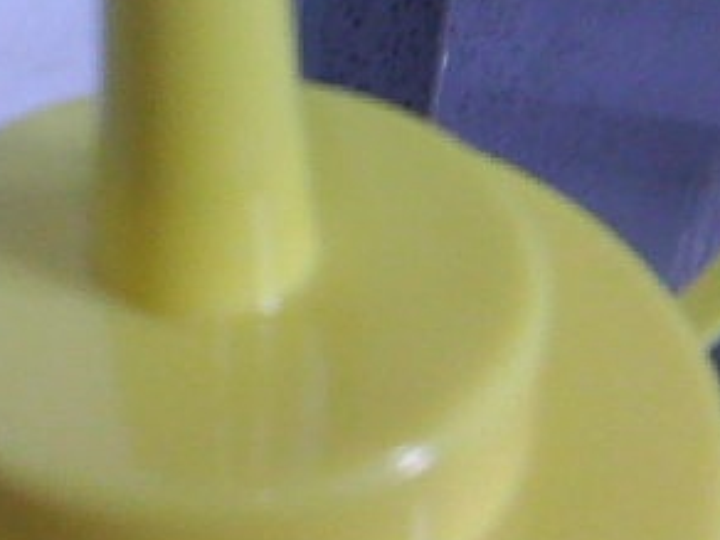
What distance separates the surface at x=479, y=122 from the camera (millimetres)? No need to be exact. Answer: 380 mm
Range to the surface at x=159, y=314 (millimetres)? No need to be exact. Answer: 62 mm
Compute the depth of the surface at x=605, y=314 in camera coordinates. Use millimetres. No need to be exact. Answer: 72 mm
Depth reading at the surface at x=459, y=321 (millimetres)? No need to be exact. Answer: 62 mm
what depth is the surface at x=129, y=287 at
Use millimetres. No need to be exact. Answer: 62 mm
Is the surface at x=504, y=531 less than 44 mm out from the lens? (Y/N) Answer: N
